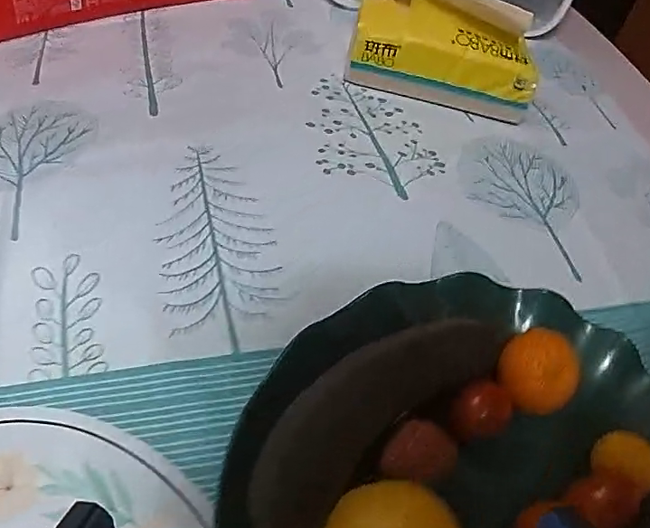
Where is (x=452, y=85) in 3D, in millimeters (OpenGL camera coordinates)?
(91, 131, -382)

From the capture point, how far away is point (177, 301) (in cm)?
26.1

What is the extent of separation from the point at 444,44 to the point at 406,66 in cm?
3.2

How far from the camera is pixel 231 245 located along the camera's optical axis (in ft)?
0.944

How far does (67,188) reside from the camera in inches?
11.68

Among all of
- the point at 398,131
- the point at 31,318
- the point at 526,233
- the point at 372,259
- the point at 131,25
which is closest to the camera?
the point at 31,318

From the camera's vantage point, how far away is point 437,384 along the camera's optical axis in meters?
0.222

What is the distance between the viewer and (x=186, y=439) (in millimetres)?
220

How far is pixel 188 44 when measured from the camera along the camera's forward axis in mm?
404

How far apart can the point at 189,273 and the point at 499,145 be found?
239 millimetres

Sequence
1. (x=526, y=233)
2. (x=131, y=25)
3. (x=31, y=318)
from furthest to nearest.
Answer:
1. (x=131, y=25)
2. (x=526, y=233)
3. (x=31, y=318)

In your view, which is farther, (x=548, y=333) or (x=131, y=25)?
(x=131, y=25)

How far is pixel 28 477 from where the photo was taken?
19.7 cm

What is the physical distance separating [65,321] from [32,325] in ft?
0.056

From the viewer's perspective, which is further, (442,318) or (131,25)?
(131,25)

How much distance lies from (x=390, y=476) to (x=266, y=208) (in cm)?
16.6

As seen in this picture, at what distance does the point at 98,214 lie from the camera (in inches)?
11.34

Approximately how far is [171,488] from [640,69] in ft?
7.386

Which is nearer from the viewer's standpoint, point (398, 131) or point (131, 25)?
point (398, 131)

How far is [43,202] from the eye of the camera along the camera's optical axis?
28.8cm

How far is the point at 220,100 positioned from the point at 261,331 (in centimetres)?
18.2

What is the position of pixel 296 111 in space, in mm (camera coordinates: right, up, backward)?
(-18, 103, -366)

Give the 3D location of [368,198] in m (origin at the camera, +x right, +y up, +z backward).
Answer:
(0.025, 0.039, -0.324)
